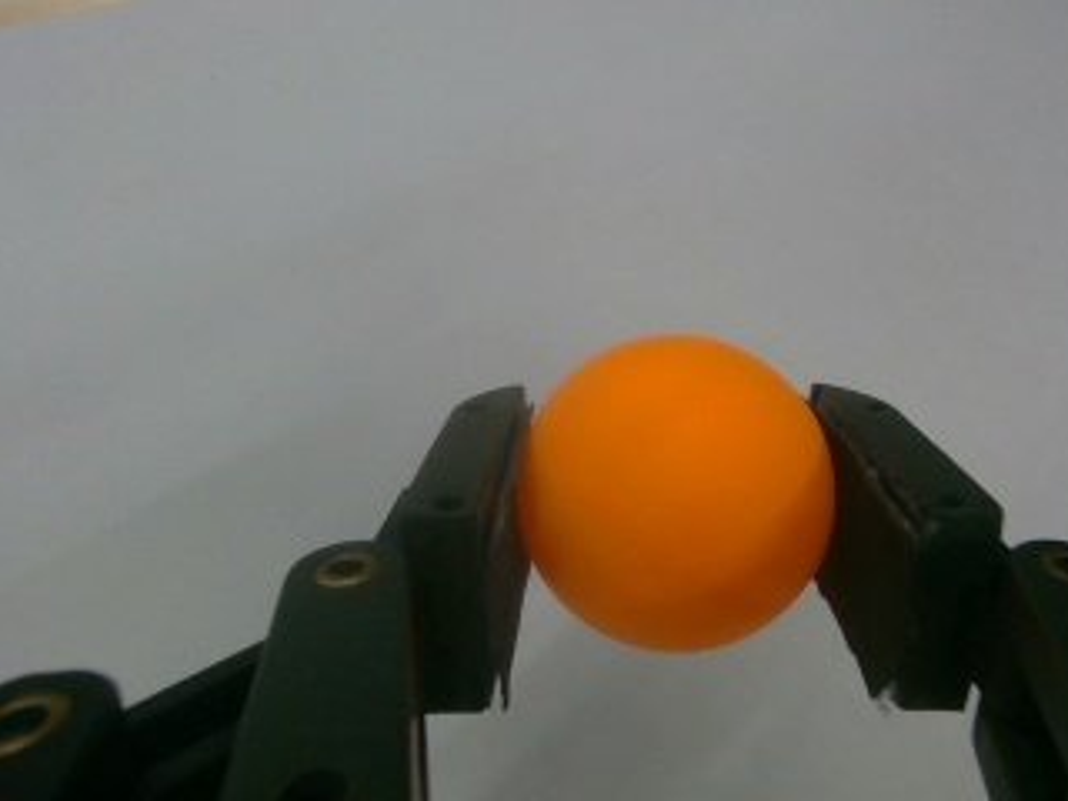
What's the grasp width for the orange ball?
About 3 cm

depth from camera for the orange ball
About 7 cm

